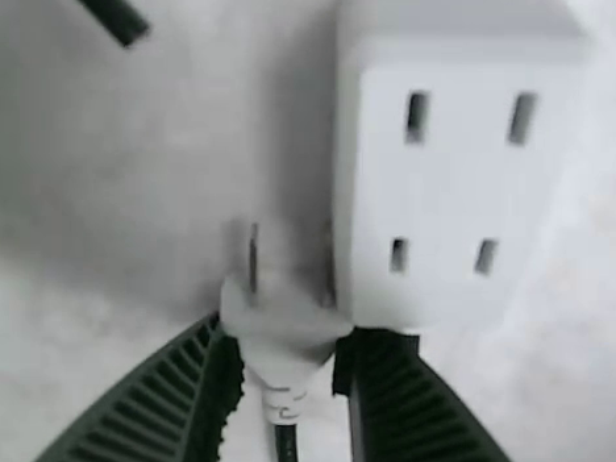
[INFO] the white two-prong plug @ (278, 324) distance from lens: 4.5 inches
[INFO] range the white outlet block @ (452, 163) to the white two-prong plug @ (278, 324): 1.8 inches
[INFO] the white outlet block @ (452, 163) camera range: 3.4 inches
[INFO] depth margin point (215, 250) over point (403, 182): 1.4 inches
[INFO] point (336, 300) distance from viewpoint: 4.7 inches
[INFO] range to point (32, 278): 5.2 inches
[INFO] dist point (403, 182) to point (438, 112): 0.5 inches
